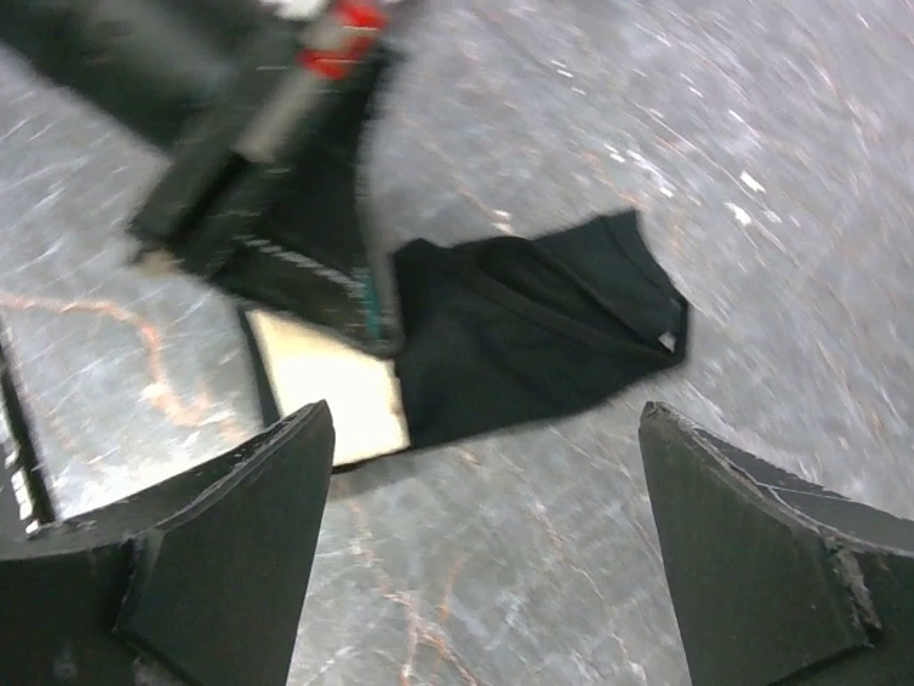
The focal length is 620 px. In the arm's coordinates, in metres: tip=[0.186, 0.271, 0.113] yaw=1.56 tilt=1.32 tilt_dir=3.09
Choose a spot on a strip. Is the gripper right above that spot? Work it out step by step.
Strip: pixel (533, 322)
Spot straight below the gripper: (449, 496)
Gap right in the image: about 0.032 m
Gap up in the image: about 0.071 m
Image right, in the arm's axes = (cos(yaw), sin(yaw)) = (cos(1.56), sin(1.56)) = (0.011, 1.000)
Image up, in the arm's axes = (-sin(yaw), cos(yaw)) = (-1.000, 0.011)
Move = gap right * image right + gap up * image up = 0.032 * (0.011, 1.000) + 0.071 * (-1.000, 0.011) = (-0.071, 0.033) m
Goal = tip + move = (0.186, 0.271) + (-0.071, 0.033) = (0.115, 0.304) m
Distance to move = sqrt((-0.071)^2 + 0.033^2) = 0.078 m
Lined up (within 0.02 m)? 0.078 >= 0.02, so no
